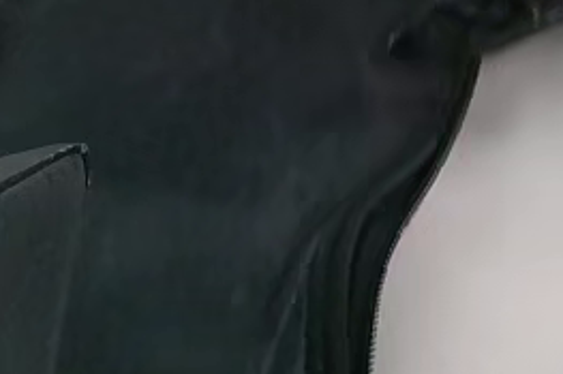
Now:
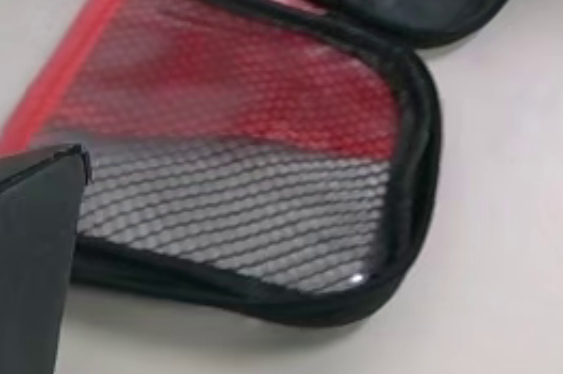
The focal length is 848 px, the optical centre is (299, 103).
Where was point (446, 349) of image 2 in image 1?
[538, 276]
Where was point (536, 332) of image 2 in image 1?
out of view
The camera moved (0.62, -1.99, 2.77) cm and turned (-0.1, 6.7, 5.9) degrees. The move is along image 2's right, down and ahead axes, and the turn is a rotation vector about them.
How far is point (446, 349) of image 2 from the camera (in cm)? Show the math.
Match in image 1: (538, 276)
Lens distortion: small
With the camera's turn undone = (538, 276) rotated by (0.1, -6.7, -5.9) degrees = (450, 250)
Parallax in y = 250 − 349 = -99 px
Pixels from centre = 250 − 103 = 147 px
Depth = (focal length × move down − pixels from centre × move ahead) / parallax = (848 × (-1.99) − 147 × 2.77) / (-99) = (-1687.52 − 407.19) / (-99) = -2094.71 / (-99) = 21.2 cm
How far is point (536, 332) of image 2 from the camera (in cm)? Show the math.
Match in image 1: out of view, so can't triangulate
Depth ≈ 21.6 cm
